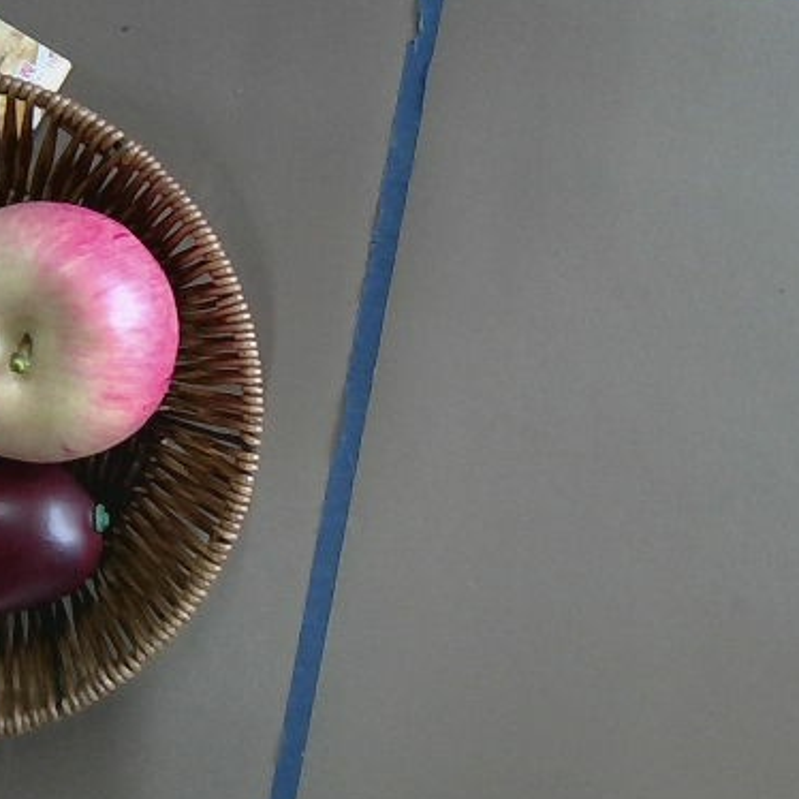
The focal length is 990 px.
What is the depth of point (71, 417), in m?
0.29
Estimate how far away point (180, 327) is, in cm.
34.4
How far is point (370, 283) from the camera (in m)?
0.37
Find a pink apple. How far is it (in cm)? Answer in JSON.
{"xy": [43, 304], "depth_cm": 28.7}
